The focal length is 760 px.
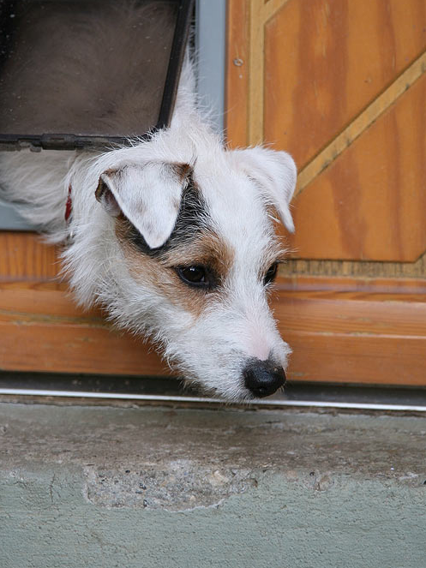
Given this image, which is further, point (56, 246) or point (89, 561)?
point (56, 246)

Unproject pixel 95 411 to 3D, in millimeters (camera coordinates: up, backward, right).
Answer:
(-476, -2816, -438)

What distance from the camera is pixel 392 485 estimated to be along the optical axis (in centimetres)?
229

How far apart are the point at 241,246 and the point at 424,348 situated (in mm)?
957

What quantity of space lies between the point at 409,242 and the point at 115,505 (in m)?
1.47

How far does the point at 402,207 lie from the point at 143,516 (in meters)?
1.49

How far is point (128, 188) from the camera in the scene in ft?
7.57

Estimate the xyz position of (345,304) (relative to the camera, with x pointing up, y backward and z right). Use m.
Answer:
(-0.08, -2.90, 0.50)

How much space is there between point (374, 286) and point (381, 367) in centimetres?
31

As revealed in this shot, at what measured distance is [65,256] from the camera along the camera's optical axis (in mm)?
2690

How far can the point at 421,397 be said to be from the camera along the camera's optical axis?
9.63 ft

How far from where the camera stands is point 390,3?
2.80 meters

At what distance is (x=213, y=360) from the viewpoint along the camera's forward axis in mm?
2265

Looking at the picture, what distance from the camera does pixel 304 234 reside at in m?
2.91

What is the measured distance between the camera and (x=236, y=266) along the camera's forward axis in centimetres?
234

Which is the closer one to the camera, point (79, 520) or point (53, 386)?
point (79, 520)

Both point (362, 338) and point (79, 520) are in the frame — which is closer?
point (79, 520)

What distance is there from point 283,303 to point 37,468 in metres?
1.11

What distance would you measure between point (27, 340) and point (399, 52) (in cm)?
174

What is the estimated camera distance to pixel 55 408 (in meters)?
2.83

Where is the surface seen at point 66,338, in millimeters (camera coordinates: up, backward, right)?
(-209, -2886, -559)
